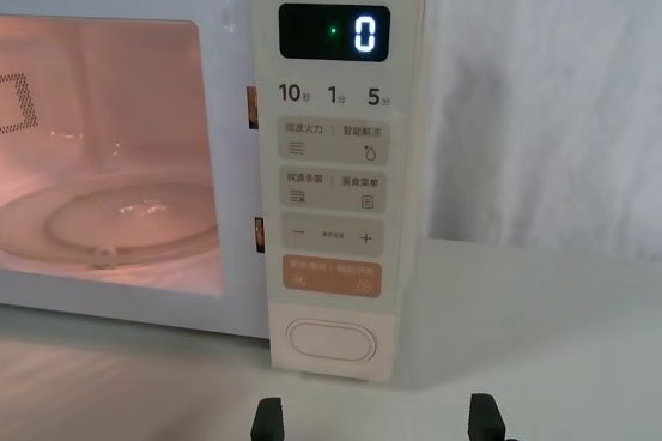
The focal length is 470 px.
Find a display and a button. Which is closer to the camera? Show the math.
Display: at (336, 34), depth ≈ 22.0 cm
Button: at (332, 342), depth ≈ 29.7 cm
Compare the depths: 22.0 < 29.7
Closer to the camera: display
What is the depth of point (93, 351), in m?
0.340
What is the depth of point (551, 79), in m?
0.538
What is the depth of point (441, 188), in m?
0.616
